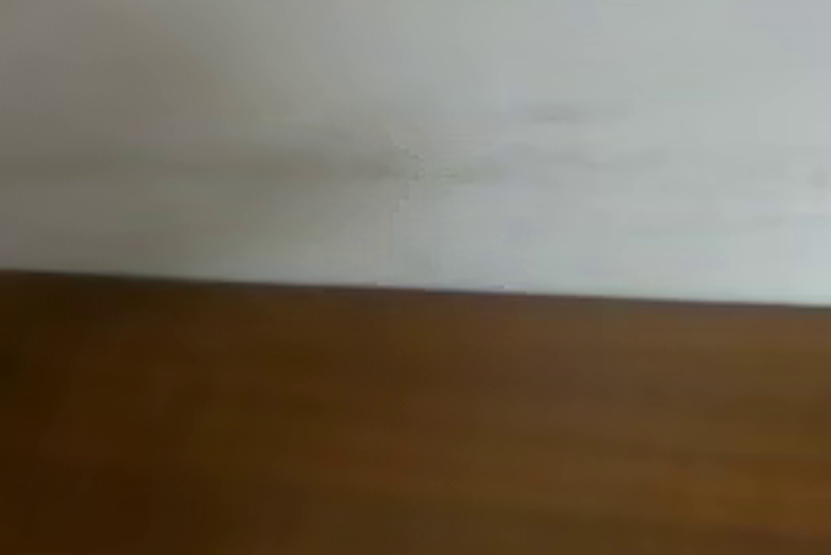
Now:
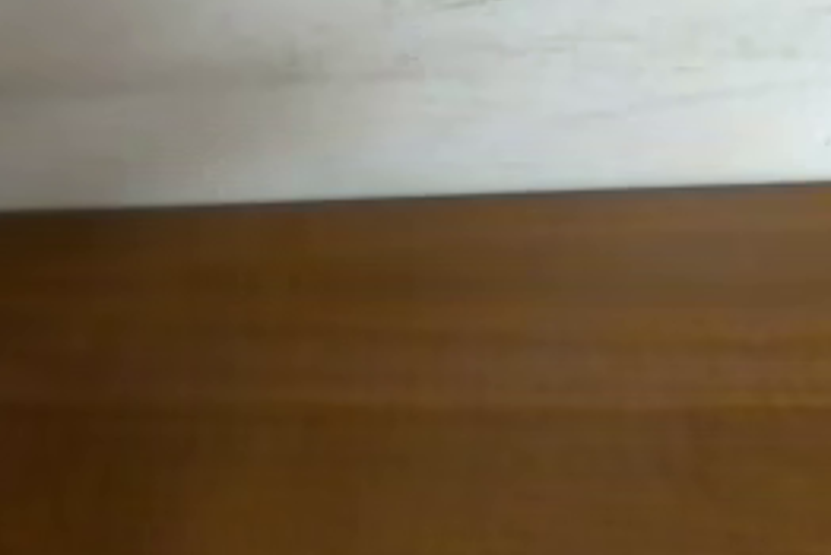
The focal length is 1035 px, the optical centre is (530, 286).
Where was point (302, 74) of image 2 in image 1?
[394, 171]
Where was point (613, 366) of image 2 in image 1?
[669, 473]
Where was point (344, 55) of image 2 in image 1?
[435, 156]
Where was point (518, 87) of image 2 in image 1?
[597, 198]
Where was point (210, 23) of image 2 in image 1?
[315, 118]
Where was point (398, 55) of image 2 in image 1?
[486, 160]
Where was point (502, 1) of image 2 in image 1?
[591, 119]
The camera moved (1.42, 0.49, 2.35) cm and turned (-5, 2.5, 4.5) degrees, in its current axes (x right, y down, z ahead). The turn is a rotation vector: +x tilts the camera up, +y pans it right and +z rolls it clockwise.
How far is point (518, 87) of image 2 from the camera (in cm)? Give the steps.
In image 1: (597, 198)
Lens distortion: small
With the camera's turn undone = (597, 198) rotated by (5, -2.5, -4.5) degrees = (542, 103)
Shift in x = 542 − 518 = 24 px
Pixels from centre = 542 − 530 = 12 px
Depth = (focal length × move right − pixels from centre × move ahead) / shift = (1035 × 1.42 − 12 × 2.35) / 24 = (1469.7 − 28.2) / 24 = 1441.5 / 24 = 60.1 cm
